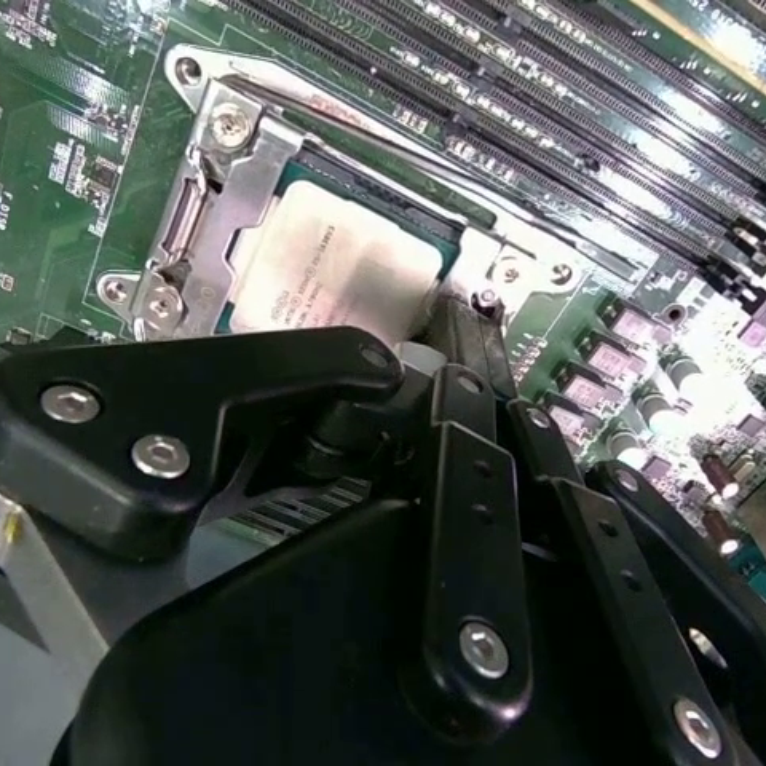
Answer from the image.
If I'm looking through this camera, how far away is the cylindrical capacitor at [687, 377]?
0.161m
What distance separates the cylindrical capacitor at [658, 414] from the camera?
0.166m
